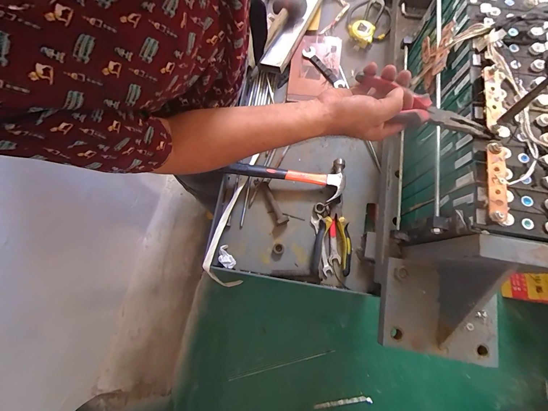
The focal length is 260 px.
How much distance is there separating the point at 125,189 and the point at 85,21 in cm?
93.0

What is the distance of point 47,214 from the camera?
2.411 ft

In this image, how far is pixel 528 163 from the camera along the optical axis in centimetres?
35.0

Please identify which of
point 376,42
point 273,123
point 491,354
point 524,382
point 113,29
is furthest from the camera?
point 524,382

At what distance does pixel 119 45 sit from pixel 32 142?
0.112 metres

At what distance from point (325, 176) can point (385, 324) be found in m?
0.338

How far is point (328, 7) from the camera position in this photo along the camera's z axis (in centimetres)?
81.9

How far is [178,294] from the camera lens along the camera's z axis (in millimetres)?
1148

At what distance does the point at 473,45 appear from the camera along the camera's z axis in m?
0.401

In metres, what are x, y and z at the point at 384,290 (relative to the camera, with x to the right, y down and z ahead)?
(0.211, 0.161, 0.494)

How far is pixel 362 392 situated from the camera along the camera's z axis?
43.83 inches

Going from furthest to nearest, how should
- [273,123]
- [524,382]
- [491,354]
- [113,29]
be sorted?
[524,382] → [491,354] → [273,123] → [113,29]

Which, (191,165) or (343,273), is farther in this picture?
(343,273)

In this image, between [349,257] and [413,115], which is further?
[349,257]

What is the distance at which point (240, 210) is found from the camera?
65.1cm

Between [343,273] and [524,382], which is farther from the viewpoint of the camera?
[524,382]

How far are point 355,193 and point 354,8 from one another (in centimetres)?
58.1

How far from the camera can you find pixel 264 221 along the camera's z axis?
641mm

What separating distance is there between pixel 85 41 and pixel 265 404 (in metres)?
1.354

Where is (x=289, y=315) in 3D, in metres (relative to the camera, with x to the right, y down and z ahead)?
(0.069, 0.502, 1.187)

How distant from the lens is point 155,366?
3.425 feet

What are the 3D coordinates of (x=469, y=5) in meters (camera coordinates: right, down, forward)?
(0.320, -0.327, 0.424)

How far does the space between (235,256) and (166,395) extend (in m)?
0.873
